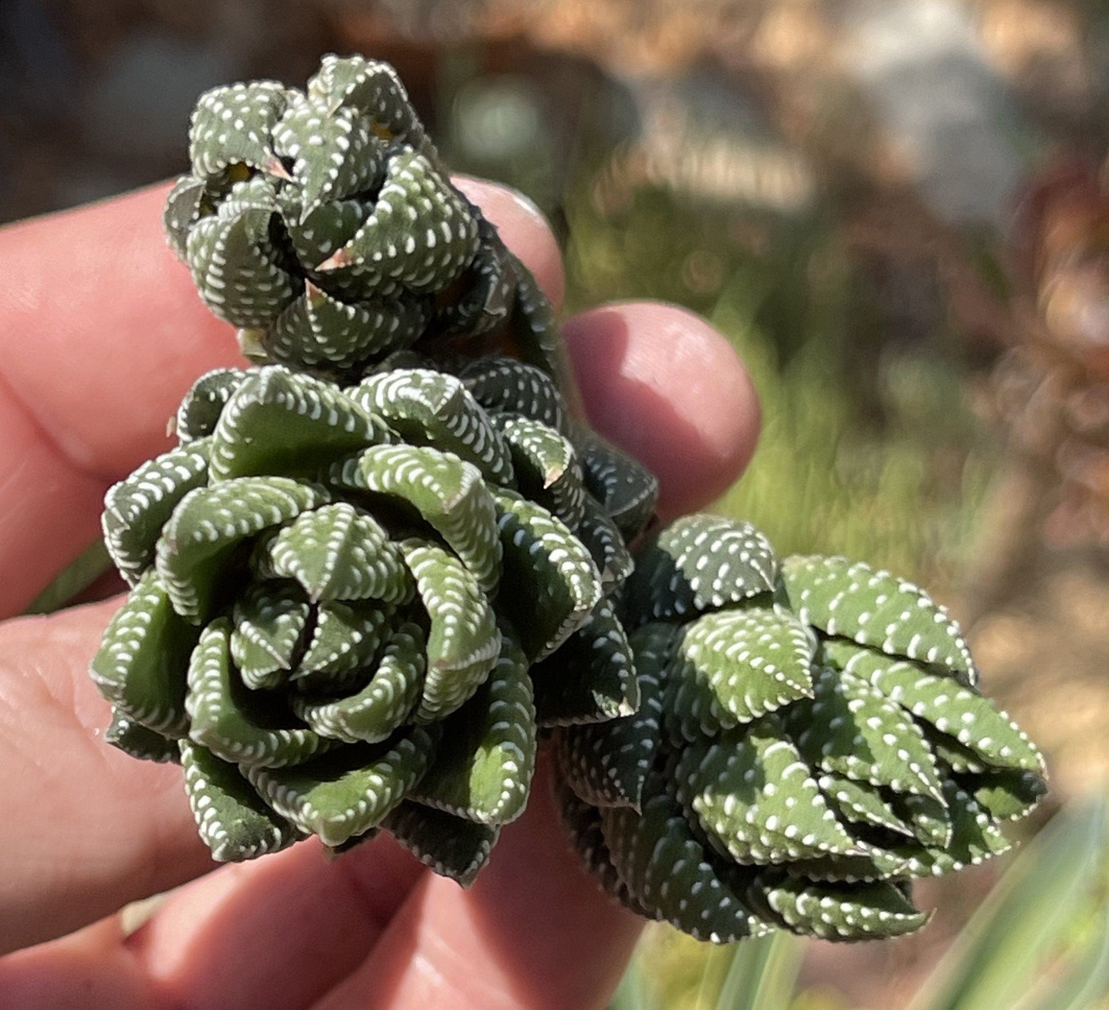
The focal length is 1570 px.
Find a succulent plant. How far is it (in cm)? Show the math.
Position in the image: (498, 576)
Opposite edges: (165, 216), (917, 921)
Span in pixels = sqrt((917 - 165)^2 + (921 - 216)^2) = 1031 px
True span: about 7.4 cm
Distance from the camera = focal length * true span / span in pixels = 1570 * 7.4 / 1031 = 11.3 cm
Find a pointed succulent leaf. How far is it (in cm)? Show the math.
Position in the image: (944, 707)
Opposite edges: (826, 643), (1042, 763)
Span in pixels = sqrt((1042 - 826)^2 + (763 - 643)^2) = 247 px
True span: about 1.8 cm
Distance from the camera = focal length * true span / span in pixels = 1570 * 1.8 / 247 = 11.4 cm
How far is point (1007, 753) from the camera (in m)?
0.115
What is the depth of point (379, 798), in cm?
10.2
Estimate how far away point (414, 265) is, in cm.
11.5
